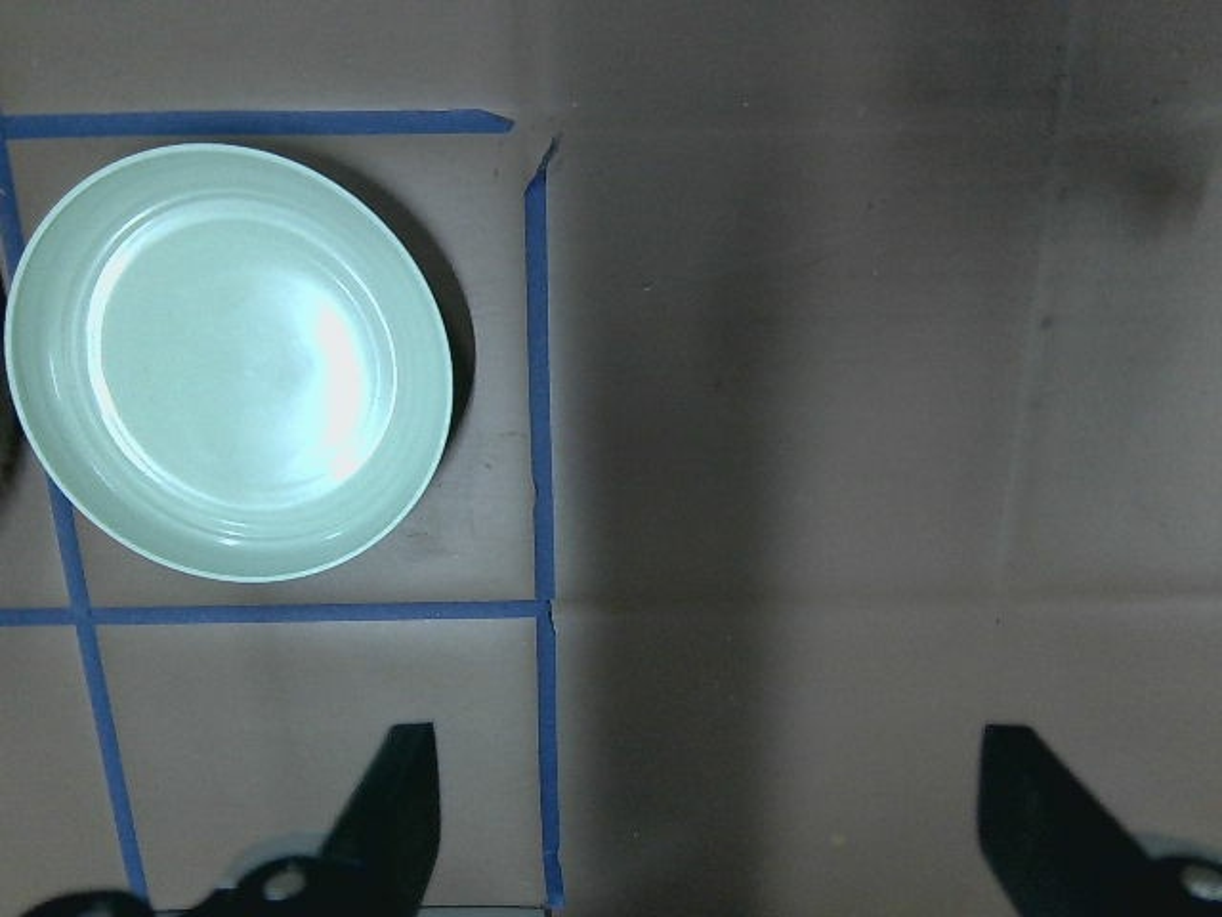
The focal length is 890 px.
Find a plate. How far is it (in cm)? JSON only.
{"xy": [226, 352], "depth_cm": 41.9}
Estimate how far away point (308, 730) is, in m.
0.481
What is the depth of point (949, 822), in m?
0.507
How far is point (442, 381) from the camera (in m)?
0.411
